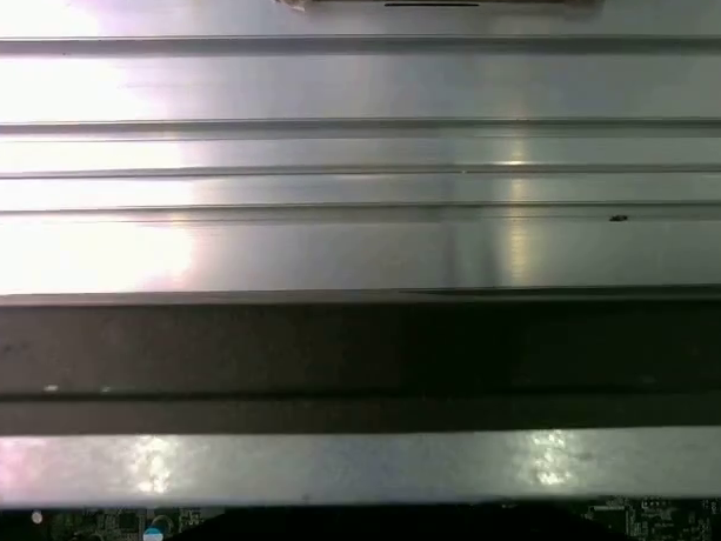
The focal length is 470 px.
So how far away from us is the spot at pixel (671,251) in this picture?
Roughly 22.7 centimetres.
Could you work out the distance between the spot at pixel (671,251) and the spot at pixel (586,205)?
Roughly 4.7 centimetres.
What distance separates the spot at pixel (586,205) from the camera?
Roughly 22.8 centimetres.
